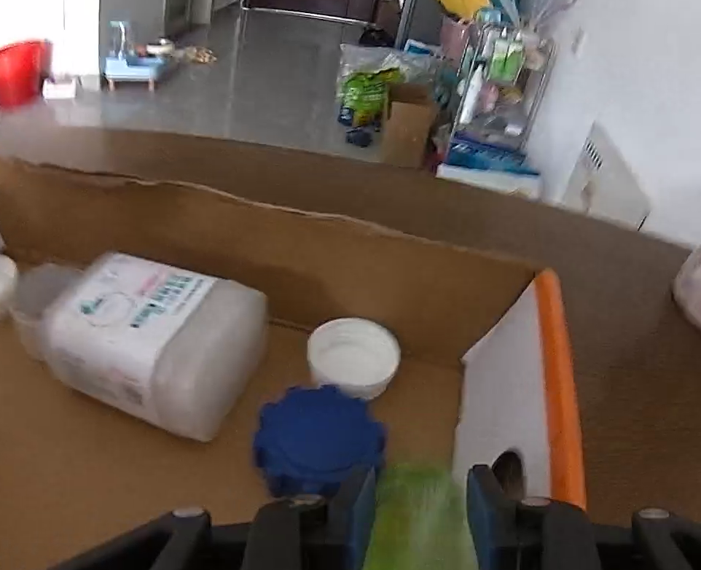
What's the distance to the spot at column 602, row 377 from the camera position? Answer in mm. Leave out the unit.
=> 274
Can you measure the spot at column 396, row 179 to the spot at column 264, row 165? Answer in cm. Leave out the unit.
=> 10.1
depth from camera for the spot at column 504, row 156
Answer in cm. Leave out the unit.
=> 167.9
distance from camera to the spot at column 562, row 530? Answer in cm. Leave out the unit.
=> 7.7
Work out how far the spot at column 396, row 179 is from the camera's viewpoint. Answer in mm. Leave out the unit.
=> 412
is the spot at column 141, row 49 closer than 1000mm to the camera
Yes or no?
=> no
